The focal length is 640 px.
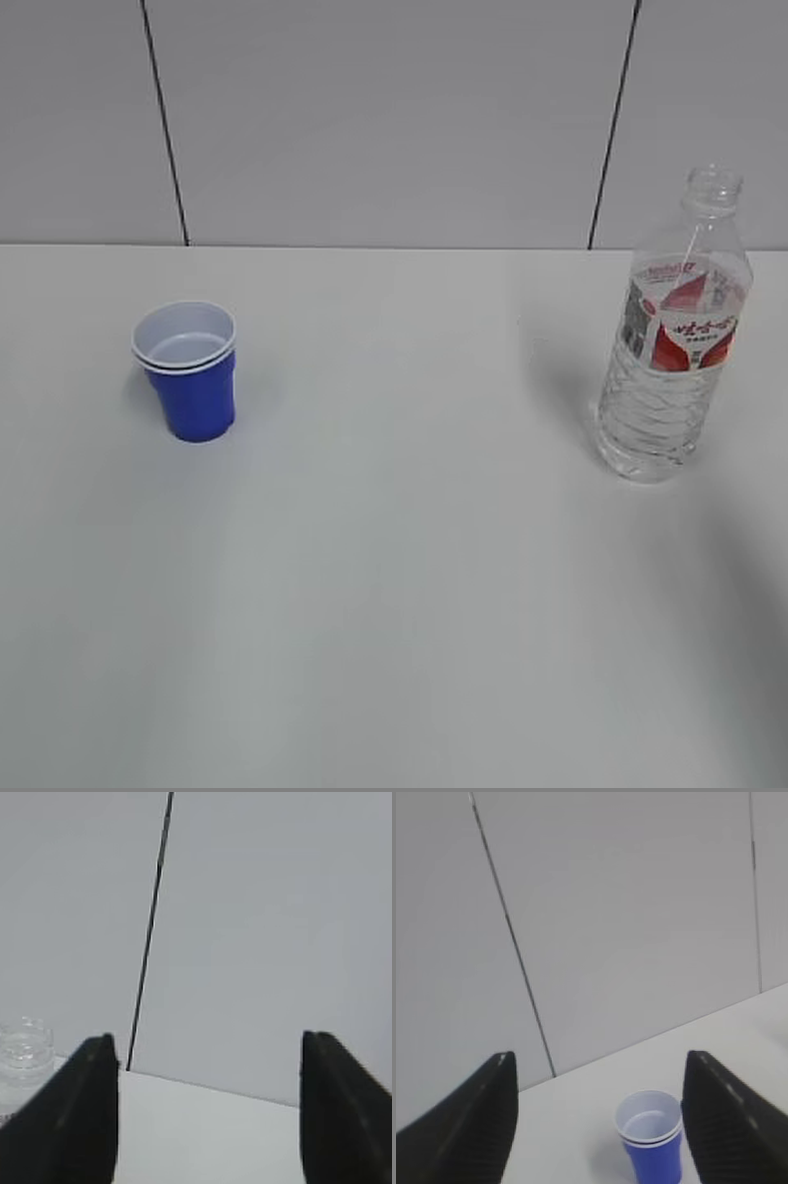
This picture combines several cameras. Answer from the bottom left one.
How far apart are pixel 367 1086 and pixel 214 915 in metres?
0.475

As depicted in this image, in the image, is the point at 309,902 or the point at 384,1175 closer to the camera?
the point at 384,1175

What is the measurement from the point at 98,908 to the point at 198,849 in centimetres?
10.7

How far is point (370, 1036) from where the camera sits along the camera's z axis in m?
0.615

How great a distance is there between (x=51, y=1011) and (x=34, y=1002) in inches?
0.73

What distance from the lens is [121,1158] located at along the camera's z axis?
1.842 ft

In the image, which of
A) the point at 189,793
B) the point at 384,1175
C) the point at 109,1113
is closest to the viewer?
the point at 384,1175

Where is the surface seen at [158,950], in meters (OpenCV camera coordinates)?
(-0.035, -0.035, 0.591)

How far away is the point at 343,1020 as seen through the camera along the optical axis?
1.999 ft

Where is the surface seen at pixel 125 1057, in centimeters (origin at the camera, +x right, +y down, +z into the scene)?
(-7.1, 7.0, 65.8)

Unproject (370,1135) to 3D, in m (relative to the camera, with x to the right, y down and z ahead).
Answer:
(0.022, 0.019, 0.084)

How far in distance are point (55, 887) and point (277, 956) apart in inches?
8.16

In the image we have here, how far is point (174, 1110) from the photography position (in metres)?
0.625

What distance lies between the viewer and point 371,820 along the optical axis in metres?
0.509

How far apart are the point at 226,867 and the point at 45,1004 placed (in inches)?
9.11

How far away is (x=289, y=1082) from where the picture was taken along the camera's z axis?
0.653 m

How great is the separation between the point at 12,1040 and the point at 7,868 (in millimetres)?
275

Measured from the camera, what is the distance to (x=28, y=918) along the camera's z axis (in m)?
0.589

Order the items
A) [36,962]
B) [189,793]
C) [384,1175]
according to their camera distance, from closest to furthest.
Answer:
[384,1175] → [189,793] → [36,962]

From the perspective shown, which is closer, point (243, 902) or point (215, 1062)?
point (243, 902)

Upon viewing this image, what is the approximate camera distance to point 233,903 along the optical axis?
557 mm

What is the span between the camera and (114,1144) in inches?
4.58

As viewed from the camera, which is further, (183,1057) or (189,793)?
(183,1057)
